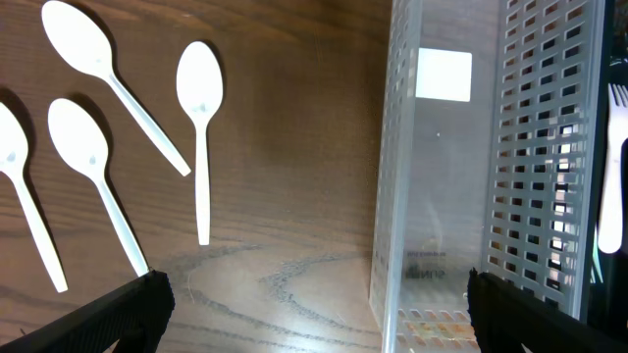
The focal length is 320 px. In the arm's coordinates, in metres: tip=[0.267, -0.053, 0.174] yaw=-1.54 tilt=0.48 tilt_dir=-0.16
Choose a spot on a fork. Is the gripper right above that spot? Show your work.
Fork: at (611, 210)
Spot straight below the gripper: (292, 217)
Error right in the picture ≈ 0.294 m
Error up in the picture ≈ 0.008 m
Picture right, in the arm's axes = (cos(yaw), sin(yaw)) = (cos(-1.54), sin(-1.54)) = (0.031, -1.000)
Picture up, in the arm's axes = (-sin(yaw), cos(yaw)) = (1.000, 0.031)
Move = error right × picture right + error up × picture up = 0.294 × (0.031, -1.000) + 0.008 × (1.000, 0.031) = (0.017, -0.294) m
New position = tip + move = (0.267, -0.053) + (0.017, -0.294) = (0.284, -0.347) m
Length of the move = √(0.017² + (-0.294)²) = 0.294 m
Lined up (within 0.02 m)? 0.294 ≥ 0.02, so no
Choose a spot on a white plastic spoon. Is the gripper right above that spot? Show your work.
White plastic spoon: at (199, 77)
Spot straight below the gripper: (292, 217)
Error right in the picture ≈ -0.080 m
Error up in the picture ≈ 0.119 m
Picture right, in the arm's axes = (cos(yaw), sin(yaw)) = (cos(-1.54), sin(-1.54)) = (0.031, -1.000)
Picture up, in the arm's axes = (-sin(yaw), cos(yaw)) = (1.000, 0.031)
Move = error right × picture right + error up × picture up = -0.080 × (0.031, -1.000) + 0.119 × (1.000, 0.031) = (0.117, 0.084) m
New position = tip + move = (0.267, -0.053) + (0.117, 0.084) = (0.384, 0.031) m
Length of the move = √(0.117² + 0.084²) = 0.144 m
Lined up (within 0.02 m)? 0.144 ≥ 0.02, so no
